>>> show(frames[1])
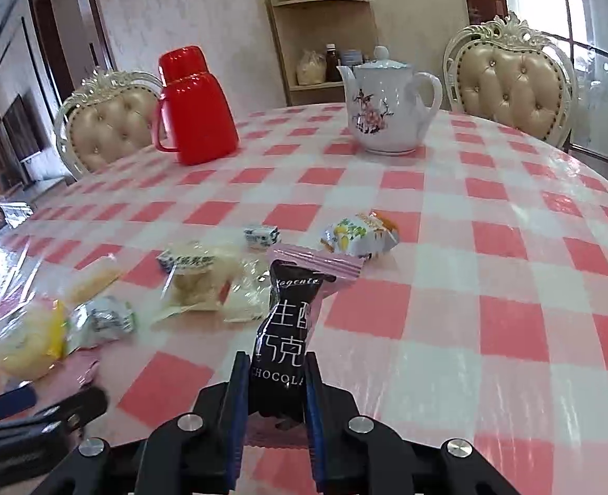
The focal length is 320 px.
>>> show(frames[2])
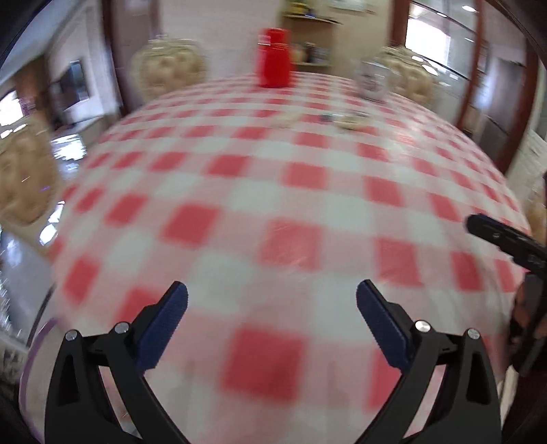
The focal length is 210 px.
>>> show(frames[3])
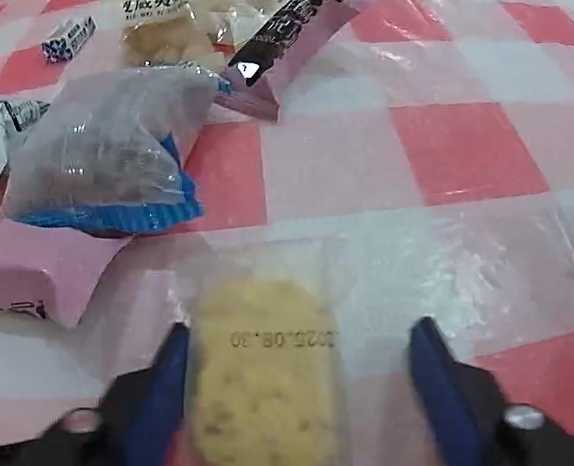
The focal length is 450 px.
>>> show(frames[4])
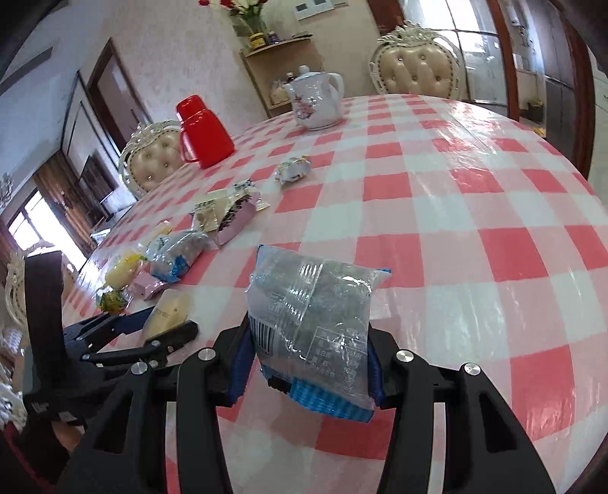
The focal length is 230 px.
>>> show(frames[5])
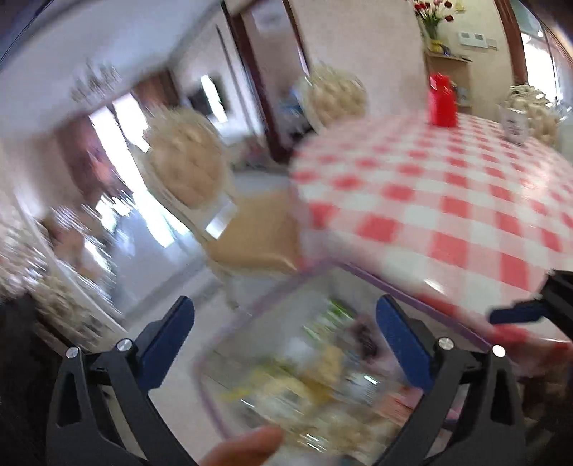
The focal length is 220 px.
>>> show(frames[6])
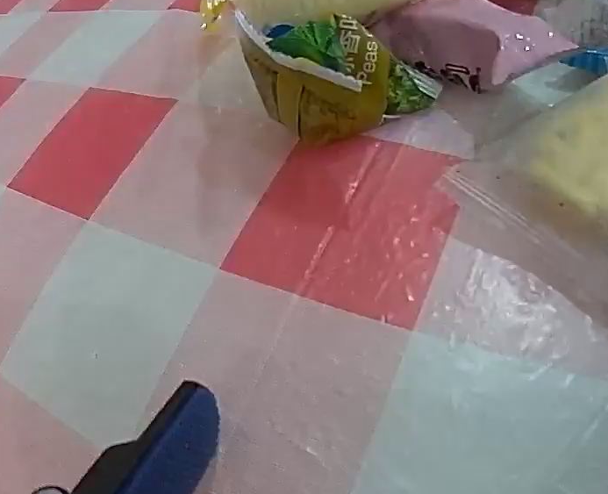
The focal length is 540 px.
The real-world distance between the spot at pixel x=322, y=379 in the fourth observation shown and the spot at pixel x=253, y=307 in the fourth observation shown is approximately 4.4 cm.
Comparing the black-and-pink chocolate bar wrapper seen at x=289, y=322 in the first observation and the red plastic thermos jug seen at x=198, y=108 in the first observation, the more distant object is the red plastic thermos jug.
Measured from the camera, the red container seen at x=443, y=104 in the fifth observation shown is 59.5 cm away.
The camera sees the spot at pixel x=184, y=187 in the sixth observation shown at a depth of 17.0 cm.
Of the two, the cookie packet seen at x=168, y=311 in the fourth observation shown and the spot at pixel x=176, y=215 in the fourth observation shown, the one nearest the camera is the cookie packet seen at x=168, y=311 in the fourth observation shown.
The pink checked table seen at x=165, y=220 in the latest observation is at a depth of 16.4 cm.
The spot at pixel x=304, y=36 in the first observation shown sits 113.1 cm from the camera.
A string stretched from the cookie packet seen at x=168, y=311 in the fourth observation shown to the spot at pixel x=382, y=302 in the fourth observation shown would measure 19.5 cm.
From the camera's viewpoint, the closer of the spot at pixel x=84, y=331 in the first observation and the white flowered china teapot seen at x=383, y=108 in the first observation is the spot at pixel x=84, y=331 in the first observation.
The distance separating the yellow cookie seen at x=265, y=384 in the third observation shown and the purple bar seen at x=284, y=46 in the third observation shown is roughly 14.4 cm.
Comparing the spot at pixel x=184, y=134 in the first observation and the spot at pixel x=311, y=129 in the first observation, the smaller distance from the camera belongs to the spot at pixel x=184, y=134 in the first observation.
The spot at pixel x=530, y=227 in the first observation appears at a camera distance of 28.6 cm.
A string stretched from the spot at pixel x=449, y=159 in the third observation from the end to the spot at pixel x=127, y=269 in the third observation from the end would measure 48.2 cm.
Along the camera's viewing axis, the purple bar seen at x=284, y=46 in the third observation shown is 18.7 cm out.
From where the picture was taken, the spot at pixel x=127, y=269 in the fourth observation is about 27.5 cm away.
